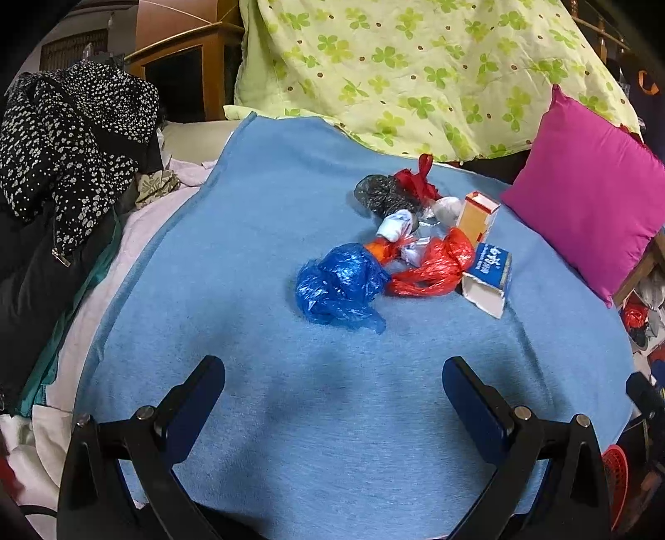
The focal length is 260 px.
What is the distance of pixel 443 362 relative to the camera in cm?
23.2

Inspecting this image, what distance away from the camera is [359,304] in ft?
0.72

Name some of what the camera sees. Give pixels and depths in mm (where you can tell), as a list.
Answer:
- upright orange-and-white box (476, 216): 318 mm
- crumpled blue plastic bag (339, 286): 235 mm
- magenta pillow (589, 207)
- red plastic bag (437, 268): 261 mm
- torn blue carton (488, 276): 260 mm
- clover-print quilt (415, 62)

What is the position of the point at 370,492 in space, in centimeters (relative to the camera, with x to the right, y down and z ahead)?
(3.0, 16.3, 15.0)

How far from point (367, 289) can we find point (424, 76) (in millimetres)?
930

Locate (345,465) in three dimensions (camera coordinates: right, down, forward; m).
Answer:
(0.011, 0.144, 0.167)

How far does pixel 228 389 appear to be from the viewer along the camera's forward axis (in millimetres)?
201

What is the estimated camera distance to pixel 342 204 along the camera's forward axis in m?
0.42

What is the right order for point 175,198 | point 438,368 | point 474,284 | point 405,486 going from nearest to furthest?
point 405,486, point 438,368, point 474,284, point 175,198

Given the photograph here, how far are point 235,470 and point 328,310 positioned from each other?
16.2cm

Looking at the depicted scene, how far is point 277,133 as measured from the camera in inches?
20.49

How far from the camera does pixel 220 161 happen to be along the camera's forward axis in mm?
489

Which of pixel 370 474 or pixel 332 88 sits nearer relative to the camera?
pixel 370 474

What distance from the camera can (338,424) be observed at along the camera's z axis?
19.0 cm

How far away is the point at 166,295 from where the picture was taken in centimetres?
26.2

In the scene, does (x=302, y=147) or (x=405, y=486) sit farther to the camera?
(x=302, y=147)

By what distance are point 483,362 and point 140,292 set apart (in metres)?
0.42

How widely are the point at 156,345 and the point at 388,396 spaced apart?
237 millimetres
